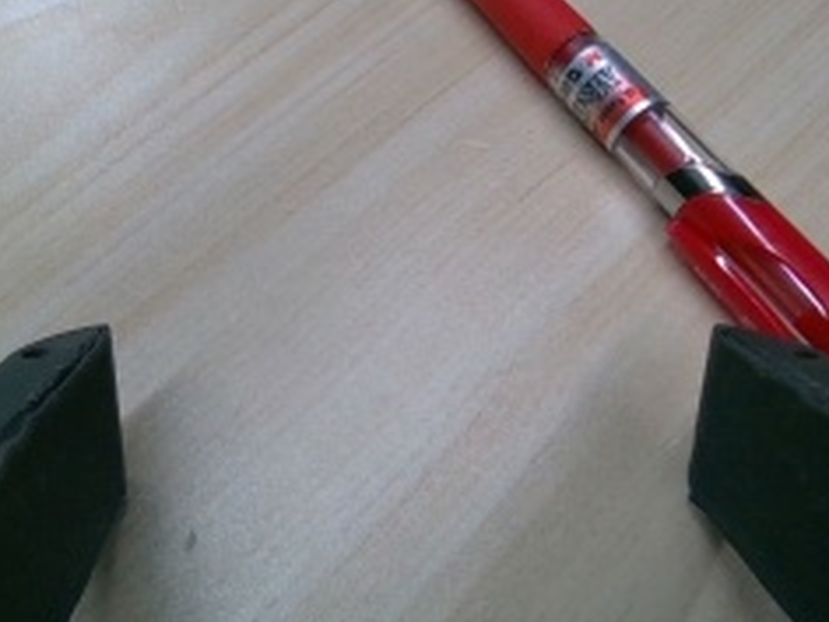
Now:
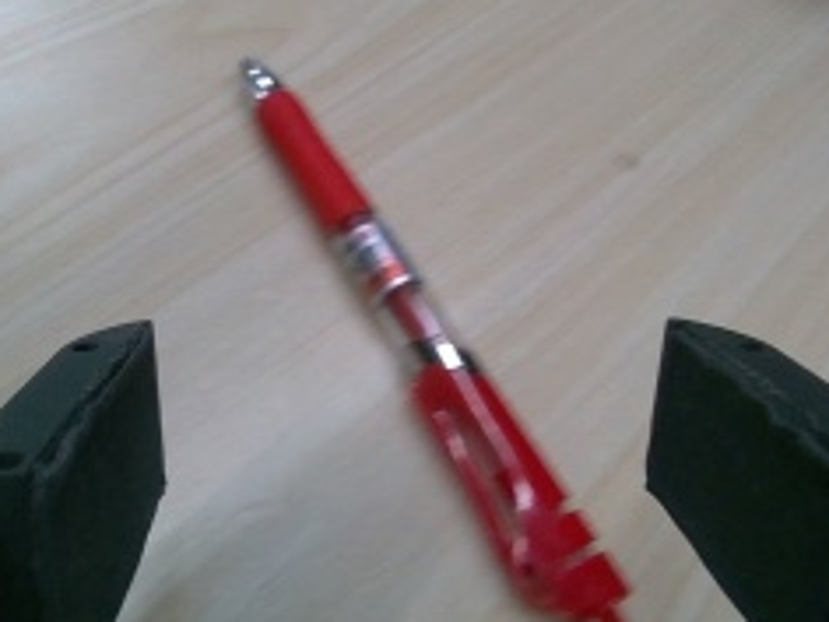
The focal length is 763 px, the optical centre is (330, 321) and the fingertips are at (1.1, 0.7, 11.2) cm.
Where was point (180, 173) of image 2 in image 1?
[355, 22]
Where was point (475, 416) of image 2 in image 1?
[760, 248]
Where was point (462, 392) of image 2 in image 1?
[739, 221]
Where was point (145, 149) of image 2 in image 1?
out of view
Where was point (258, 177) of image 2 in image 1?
[445, 16]
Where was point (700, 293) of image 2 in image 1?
out of view
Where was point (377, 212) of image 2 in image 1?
[598, 35]
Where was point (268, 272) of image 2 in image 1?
[474, 118]
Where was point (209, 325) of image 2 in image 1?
[410, 182]
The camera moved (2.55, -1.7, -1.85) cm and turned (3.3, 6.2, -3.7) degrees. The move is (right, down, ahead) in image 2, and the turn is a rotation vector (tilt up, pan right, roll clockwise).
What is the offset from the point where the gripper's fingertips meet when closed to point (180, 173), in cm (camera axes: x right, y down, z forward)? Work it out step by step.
In image 1: (355, 22)
Lens distortion: small
Corrected for the turn = (355, 22) rotated by (-3.3, -6.2, 3.7) degrees = (290, 71)
Disparity in x = 290 - 180 = 110 px
Pixels from centre = 290 - 330 = -40 px
Depth = (focal length · move right - pixels from centre · move ahead) / disparity = (763 · 2.55 - (-40) · (-1.85)) / 110 = (1945.65 - 74) / 110 = 1871.65 / 110 = 17.0 cm
Right of the camera = (x - centre x) · depth / focal length = (180 - 330) · 17.0 / 763 = -3.3 cm
Down from the camera = (y - centre y) · depth / focal length = (173 - 321) · 17.0 / 763 = -3.3 cm
Offset = (right, down, depth) - fingertips = (-3.3, -3.3, 17.0) - (1.1, 0.7, 11.2) = (-4.4, -4.0, 5.8) cm
If I closed now, would that point be between the fingertips? no
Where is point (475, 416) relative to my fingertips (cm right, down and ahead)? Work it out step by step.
In image 1: (760, 248)
Lens distortion: small
Corrected for the turn = (760, 248) rotated by (-3.3, -6.2, 3.7) degrees = (658, 319)
Disparity in x = 658 - 475 = 183 px
Pixels from centre = 658 - 330 = 328 px
Depth = (focal length · move right - pixels from centre · move ahead) / disparity = (763 · 2.55 - 328 · (-1.85)) / 183 = (1945.65 - (-606.8)) / 183 = 2552.45 / 183 = 13.9 cm
Right of the camera = (x - centre x) · depth / focal length = (475 - 330) · 13.9 / 763 = 2.6 cm
Down from the camera = (y - centre y) · depth / focal length = (416 - 321) · 13.9 / 763 = 1.7 cm
Offset = (right, down, depth) - fingertips = (2.6, 1.7, 13.9) - (1.1, 0.7, 11.2) = (1.5, 1.0, 2.7) cm
If I closed now, would that point be between the fingertips? no
